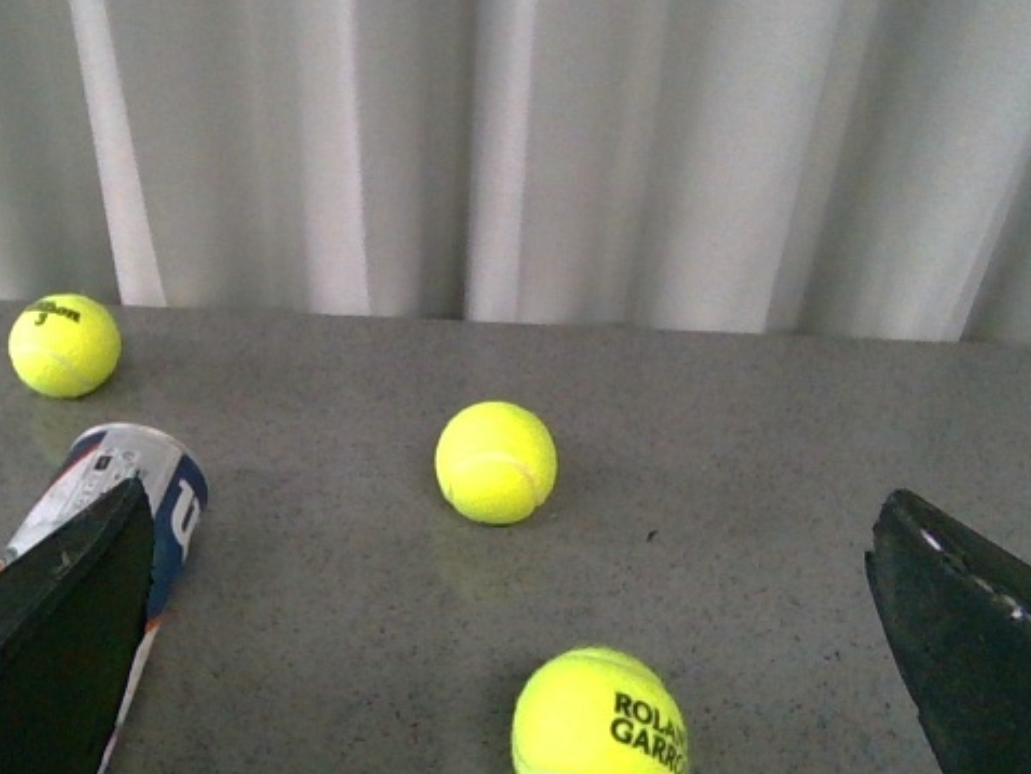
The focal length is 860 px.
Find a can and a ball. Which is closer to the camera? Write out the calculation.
Can: at (111, 455), depth ≈ 40.6 cm
Ball: at (601, 749), depth ≈ 30.6 cm
Depths: 30.6 < 40.6
Closer: ball
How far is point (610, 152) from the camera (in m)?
0.631
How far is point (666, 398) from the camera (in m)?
0.605
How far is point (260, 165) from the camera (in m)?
0.665
